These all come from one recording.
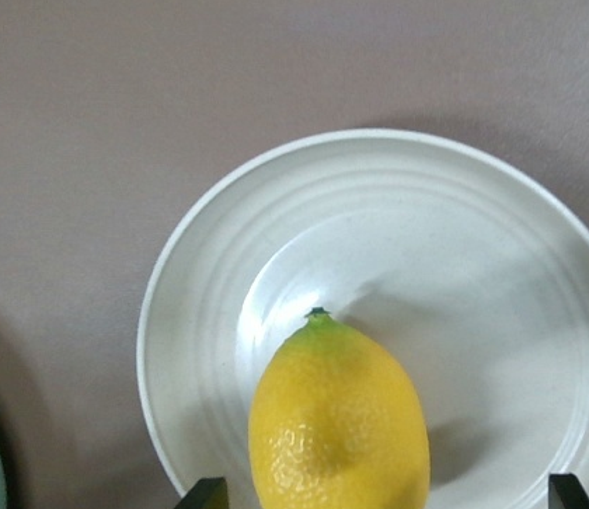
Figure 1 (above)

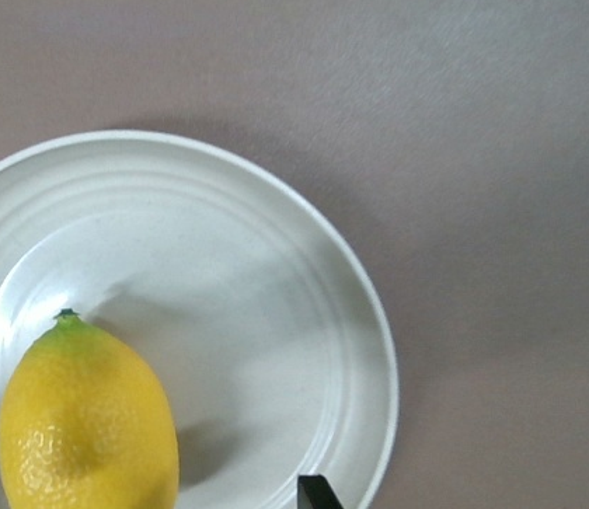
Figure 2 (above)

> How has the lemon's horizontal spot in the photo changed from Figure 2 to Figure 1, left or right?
right
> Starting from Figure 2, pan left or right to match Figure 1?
left
